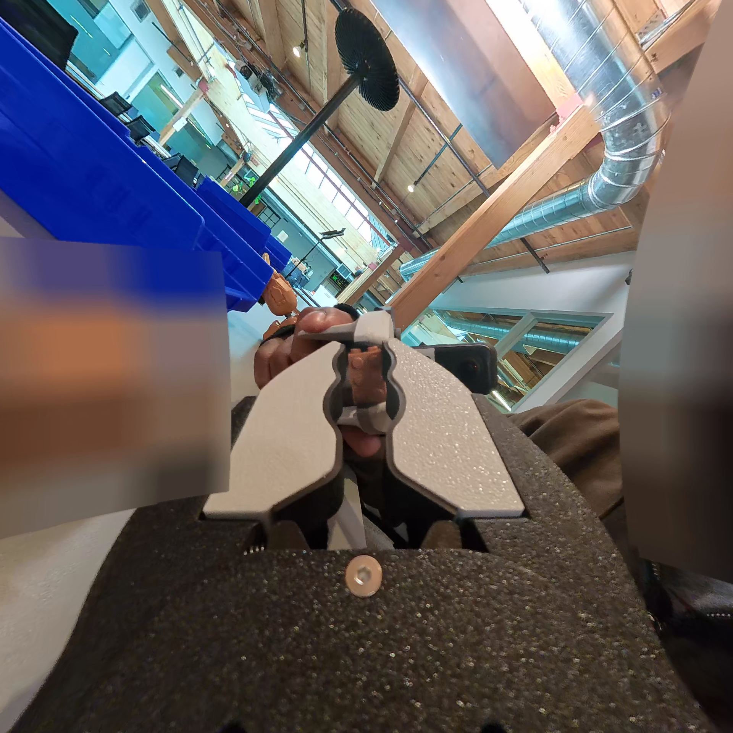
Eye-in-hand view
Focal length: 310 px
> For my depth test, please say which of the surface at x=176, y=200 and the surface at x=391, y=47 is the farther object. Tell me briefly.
The surface at x=391, y=47 is the farther one.
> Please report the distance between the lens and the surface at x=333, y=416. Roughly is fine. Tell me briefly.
Looks like 10 cm.
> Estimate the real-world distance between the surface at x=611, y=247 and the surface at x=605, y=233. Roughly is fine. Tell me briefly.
roughly 24 cm
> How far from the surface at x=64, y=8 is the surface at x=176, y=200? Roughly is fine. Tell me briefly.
765 cm
